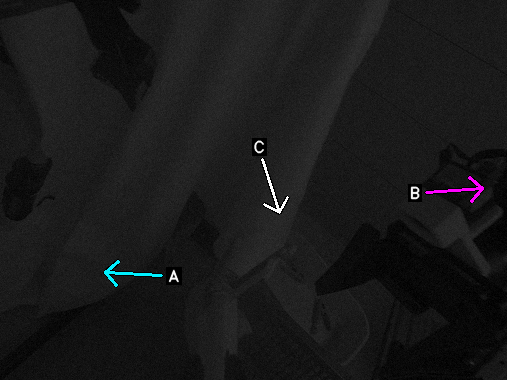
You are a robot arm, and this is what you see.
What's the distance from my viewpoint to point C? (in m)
Roughly 0.228 m.
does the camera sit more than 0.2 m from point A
Yep.
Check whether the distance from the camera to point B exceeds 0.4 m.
Nope.
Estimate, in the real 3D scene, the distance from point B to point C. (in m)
Roughly 0.129 m.
